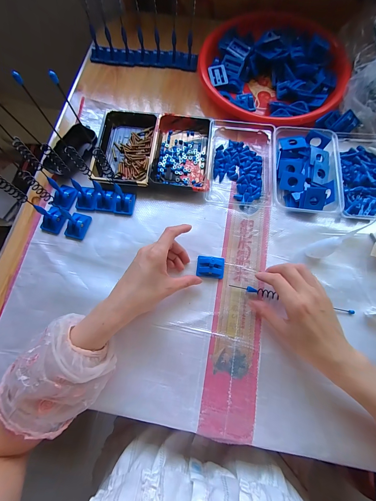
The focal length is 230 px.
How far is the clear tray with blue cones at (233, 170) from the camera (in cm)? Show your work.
Edges: (238, 124), (238, 208)
Physical size ≈ 15.5 cm
Size in pixels = 208 − 124 = 84 px
Depth = focal length × physical size ÷ size in pixels = 230 × 15.5 ÷ 84 = 42.4 cm
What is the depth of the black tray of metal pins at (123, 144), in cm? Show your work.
Edges: (130, 111), (117, 182)
Physical size ≈ 13.7 cm
Size in pixels = √((130 − 117)² + (182 − 111)²) = 72 px
Depth = focal length × physical size ÷ size in pixels = 230 × 13.7 ÷ 72 = 43.8 cm
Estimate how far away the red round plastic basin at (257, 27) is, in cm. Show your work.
Edges: (197, 68), (351, 68)
Physical size ≈ 31.5 cm
Size in pixels = 351 − 197 = 154 px
Depth = focal length × physical size ÷ size in pixels = 230 × 31.5 ÷ 154 = 47.0 cm
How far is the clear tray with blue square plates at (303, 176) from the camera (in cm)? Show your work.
Edges: (308, 129), (307, 212)
Physical size ≈ 14.8 cm
Size in pixels = √((308 − 307)² + (212 − 129)²) = 83 px
Depth = focal length × physical size ÷ size in pixels = 230 × 14.8 ÷ 83 = 41.0 cm
